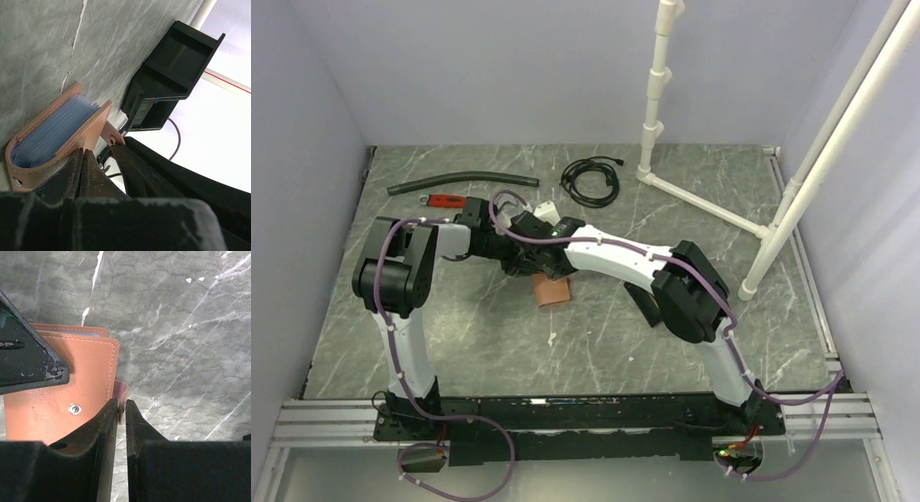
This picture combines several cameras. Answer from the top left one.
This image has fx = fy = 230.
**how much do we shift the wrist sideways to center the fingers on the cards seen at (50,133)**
0.018 metres left.

